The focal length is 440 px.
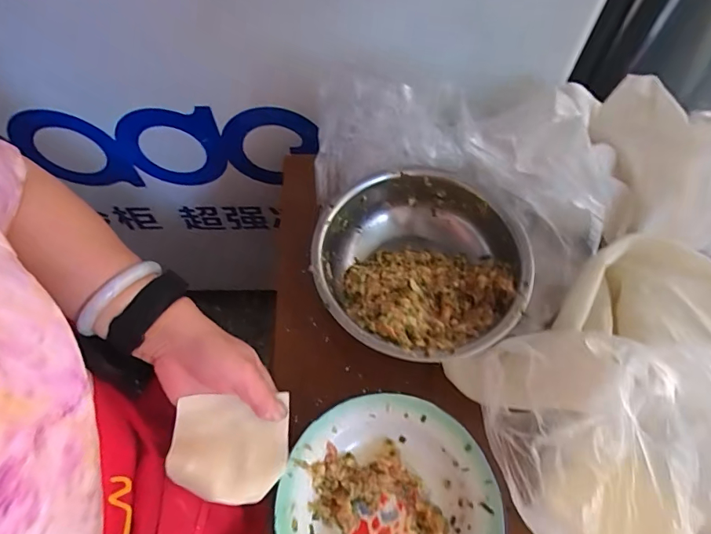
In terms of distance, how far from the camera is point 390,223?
473 millimetres

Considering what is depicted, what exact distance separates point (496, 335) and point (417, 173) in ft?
0.61

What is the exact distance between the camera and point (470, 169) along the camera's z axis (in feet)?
1.48

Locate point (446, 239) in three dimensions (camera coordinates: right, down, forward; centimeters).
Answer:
(9.8, -2.9, 47.1)

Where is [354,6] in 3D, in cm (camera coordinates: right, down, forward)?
(-0.1, -26.6, 44.9)

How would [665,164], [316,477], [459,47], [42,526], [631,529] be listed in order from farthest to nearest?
[459,47] > [665,164] > [316,477] > [631,529] > [42,526]

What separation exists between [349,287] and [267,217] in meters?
0.35

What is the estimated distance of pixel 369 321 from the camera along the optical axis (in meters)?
0.40

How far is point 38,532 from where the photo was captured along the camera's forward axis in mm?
207

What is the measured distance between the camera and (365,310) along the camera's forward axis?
16.38 inches

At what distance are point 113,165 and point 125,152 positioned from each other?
41 millimetres

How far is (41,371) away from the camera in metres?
0.22

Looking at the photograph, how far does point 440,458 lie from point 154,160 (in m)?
0.55

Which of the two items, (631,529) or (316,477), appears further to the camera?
(316,477)

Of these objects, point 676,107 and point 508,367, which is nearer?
point 508,367

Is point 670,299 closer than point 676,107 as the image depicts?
Yes

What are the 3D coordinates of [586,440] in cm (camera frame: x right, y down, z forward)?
(17.3, 13.0, 32.9)

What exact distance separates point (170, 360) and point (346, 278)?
188 mm

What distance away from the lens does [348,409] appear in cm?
37.7

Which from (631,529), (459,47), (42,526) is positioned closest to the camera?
(42,526)

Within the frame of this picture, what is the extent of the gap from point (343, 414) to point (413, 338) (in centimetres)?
8.9

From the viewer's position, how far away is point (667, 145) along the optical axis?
0.45m

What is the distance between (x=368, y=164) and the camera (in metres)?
0.46
